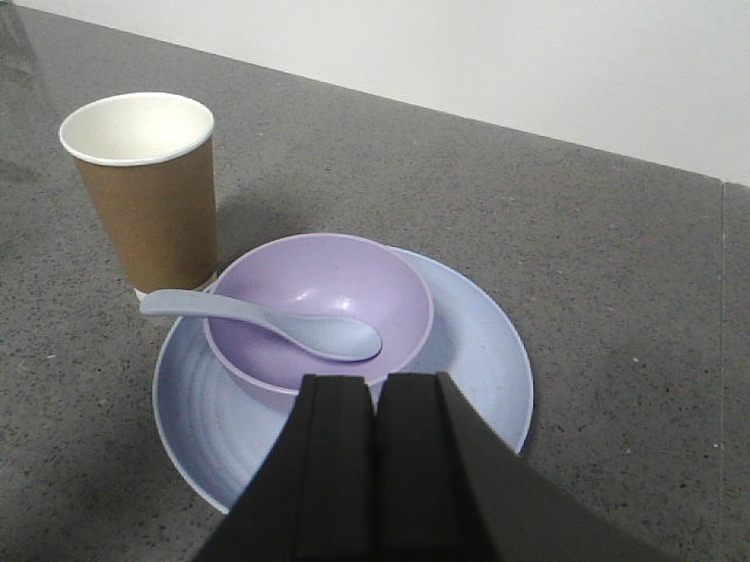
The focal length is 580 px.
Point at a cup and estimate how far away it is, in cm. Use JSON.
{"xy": [147, 193], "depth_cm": 34.7}
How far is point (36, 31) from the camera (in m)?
0.81
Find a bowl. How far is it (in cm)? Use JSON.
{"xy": [341, 282], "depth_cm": 40.7}
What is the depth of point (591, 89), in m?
0.61
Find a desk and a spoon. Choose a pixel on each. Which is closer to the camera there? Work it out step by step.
Desk: at (609, 259), depth ~ 49.2 cm
Spoon: at (318, 331), depth ~ 39.4 cm
Compare the depths: 39.4 < 49.2
Closer: spoon
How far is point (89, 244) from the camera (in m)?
0.47
